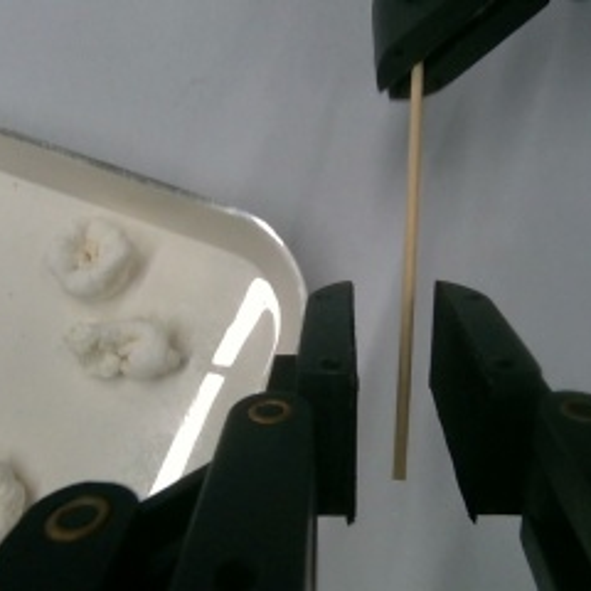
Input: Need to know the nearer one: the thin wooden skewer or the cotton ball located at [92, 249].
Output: The thin wooden skewer
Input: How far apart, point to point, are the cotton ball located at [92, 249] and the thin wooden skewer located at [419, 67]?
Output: Roughly 98 millimeters
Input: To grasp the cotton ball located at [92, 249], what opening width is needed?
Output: Roughly 21 millimeters
